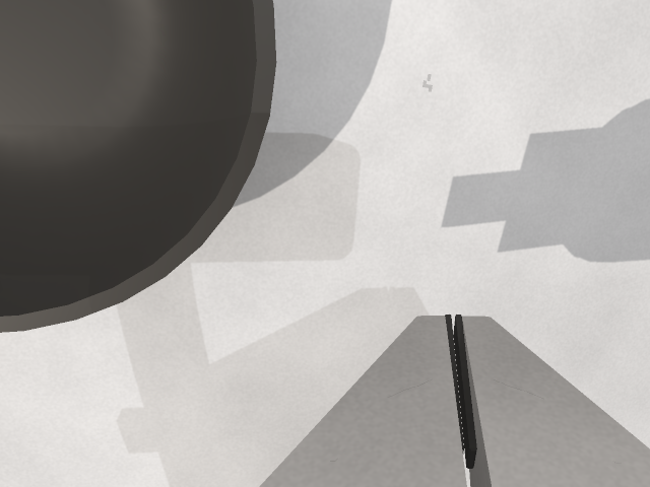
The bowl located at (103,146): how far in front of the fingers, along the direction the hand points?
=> approximately 2.8 cm
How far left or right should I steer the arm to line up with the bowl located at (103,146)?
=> 6.7 cm to the left
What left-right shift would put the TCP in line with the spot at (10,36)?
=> 7.8 cm to the left
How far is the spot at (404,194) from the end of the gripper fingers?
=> approximately 4.0 cm
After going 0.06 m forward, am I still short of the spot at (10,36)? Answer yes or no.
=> no
